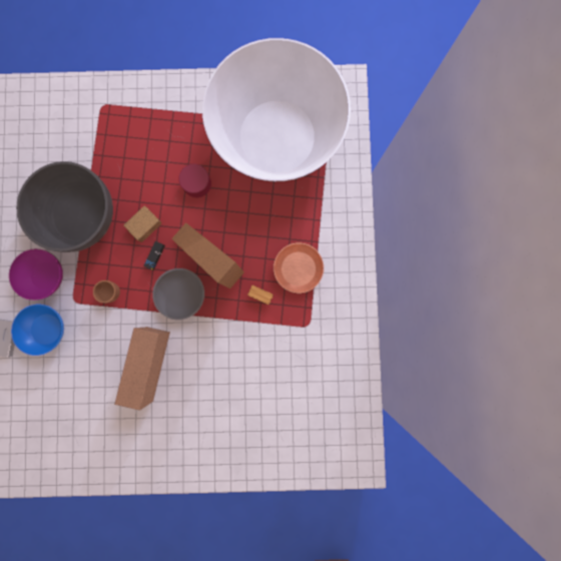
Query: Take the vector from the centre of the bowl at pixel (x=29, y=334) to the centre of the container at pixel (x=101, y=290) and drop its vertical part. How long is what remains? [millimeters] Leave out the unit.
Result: 141
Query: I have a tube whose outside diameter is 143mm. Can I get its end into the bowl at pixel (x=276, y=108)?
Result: Yes
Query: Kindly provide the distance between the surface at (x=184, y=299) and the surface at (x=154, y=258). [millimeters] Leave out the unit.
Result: 96
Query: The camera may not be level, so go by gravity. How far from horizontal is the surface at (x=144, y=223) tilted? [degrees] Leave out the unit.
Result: 1
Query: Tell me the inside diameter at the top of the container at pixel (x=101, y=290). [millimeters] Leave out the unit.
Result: 38
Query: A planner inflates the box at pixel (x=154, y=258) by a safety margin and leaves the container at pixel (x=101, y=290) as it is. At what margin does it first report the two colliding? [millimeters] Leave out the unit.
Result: 63
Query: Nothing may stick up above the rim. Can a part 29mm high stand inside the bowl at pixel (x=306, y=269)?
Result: No
